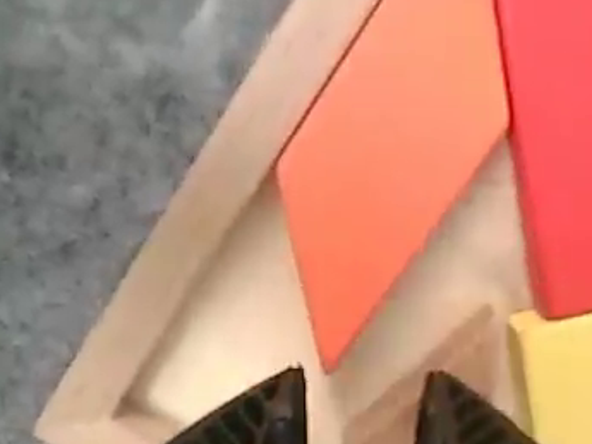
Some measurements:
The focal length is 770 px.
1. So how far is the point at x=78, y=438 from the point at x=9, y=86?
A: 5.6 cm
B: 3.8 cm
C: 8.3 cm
A
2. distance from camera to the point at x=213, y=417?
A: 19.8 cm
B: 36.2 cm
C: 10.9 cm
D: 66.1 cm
C
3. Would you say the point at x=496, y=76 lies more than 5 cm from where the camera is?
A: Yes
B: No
A
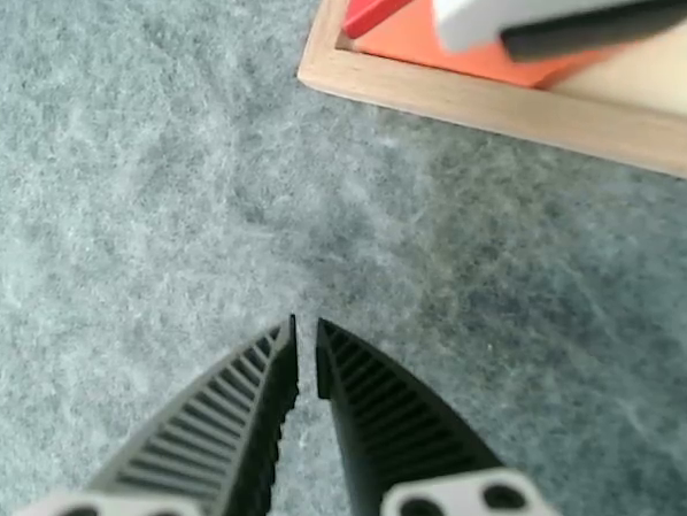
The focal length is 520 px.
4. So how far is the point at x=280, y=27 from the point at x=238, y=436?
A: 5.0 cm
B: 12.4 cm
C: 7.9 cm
B
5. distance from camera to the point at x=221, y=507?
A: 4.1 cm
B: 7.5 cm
B
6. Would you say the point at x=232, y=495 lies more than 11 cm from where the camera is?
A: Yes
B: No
B
